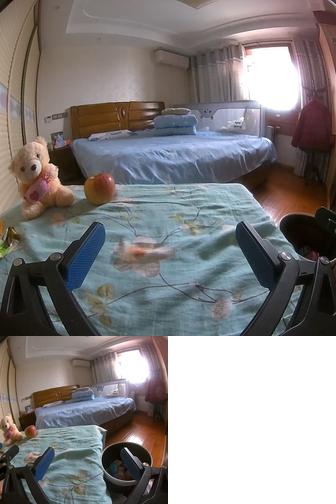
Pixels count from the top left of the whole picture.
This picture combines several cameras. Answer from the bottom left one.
In camera coordinates, the round bin @ (109, 456) has a depth of 0.3 m.
As for the spot at pixel (75, 386) and the spot at pixel (120, 374), the farther away is the spot at pixel (75, 386).
Looking through the camera, the spot at pixel (95, 433) is about 0.4 m away.
By my estimate, the spot at pixel (89, 362) is 2.8 m from the camera.
Seen from the camera, the spot at pixel (71, 417) lies at a depth of 0.7 m.
The vector from the spot at pixel (71, 417) to the round bin @ (109, 456) has a length of 0.5 m.
Comparing the spot at pixel (85, 361) and the spot at pixel (121, 474), the smaller distance from the camera belongs to the spot at pixel (121, 474).
